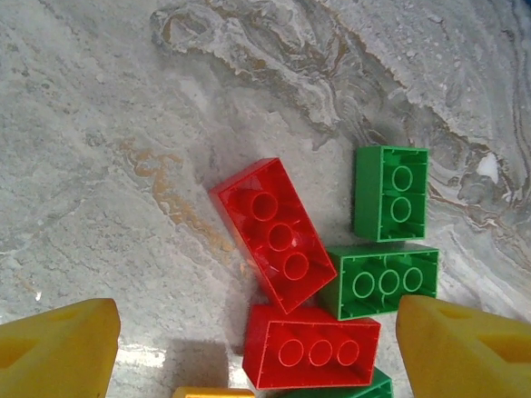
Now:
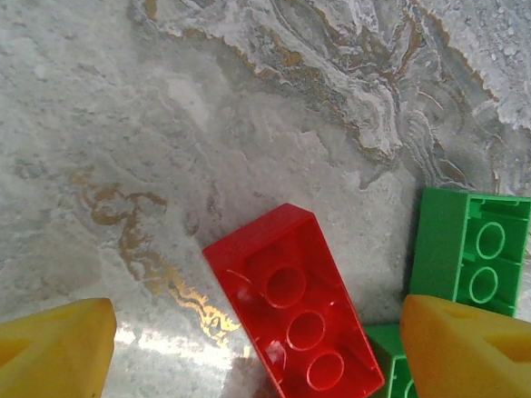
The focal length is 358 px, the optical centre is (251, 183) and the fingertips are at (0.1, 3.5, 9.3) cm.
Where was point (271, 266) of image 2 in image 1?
[254, 193]
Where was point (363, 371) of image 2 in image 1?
[321, 267]
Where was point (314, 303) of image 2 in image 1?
[285, 221]
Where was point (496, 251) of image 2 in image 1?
[407, 186]
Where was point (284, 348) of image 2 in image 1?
[267, 251]
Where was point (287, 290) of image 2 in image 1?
[265, 209]
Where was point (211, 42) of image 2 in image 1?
[206, 55]
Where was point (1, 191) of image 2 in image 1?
[77, 154]
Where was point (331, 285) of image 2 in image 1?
[295, 207]
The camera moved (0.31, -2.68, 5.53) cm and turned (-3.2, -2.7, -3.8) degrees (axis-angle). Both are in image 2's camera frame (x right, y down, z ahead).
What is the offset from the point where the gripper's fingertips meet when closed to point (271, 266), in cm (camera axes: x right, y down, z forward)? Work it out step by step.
Match in image 1: (254, 193)
Lens distortion: small
Corrected for the turn = (254, 193) rotated by (3.2, 2.7, 3.8) degrees = (271, 174)
Shift in y = 174 - 266 = -92 px
Pixels from centre = 174 - 183 = -9 px
Depth = (focal length · move down - pixels from centre · move ahead) / shift = (358 · (-2.68) - (-9) · 5.53) / (-92) = (-959.44 - (-49.77)) / (-92) = -909.67 / (-92) = 9.9 cm
Right of the camera = (x - centre x) · depth / focal length = (271 - 251) · 9.9 / 358 = 0.6 cm
Down from the camera = (y - centre y) · depth / focal length = (266 - 183) · 9.9 / 358 = 2.3 cm
Offset = (right, down, depth) - fingertips = (0.6, 2.3, 9.9) - (0.1, 3.5, 9.3) = (0.5, -1.2, 0.6) cm
Would closing now pinch that exact spot? maybe
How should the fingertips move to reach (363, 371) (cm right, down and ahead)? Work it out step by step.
Match in image 1: (321, 267)
Lens distortion: small
Corrected for the turn = (321, 267) rotated by (3.2, 2.7, 3.8) degrees = (333, 252)
Shift in y = 252 - 371 = -119 px
Pixels from centre = 252 - 183 = 69 px
Depth = (focal length · move down - pixels from centre · move ahead) / shift = (358 · (-2.68) - 69 · 5.53) / (-119) = (-959.44 - 381.57) / (-119) = -1341.01 / (-119) = 11.3 cm
Right of the camera = (x - centre x) · depth / focal length = (363 - 251) · 11.3 / 358 = 3.5 cm
Down from the camera = (y - centre y) · depth / focal length = (371 - 183) · 11.3 / 358 = 5.9 cm
Offset = (right, down, depth) - fingertips = (3.5, 5.9, 11.3) - (0.1, 3.5, 9.3) = (3.4, 2.4, 2.0) cm
Would closing now pinch that exact spot? no
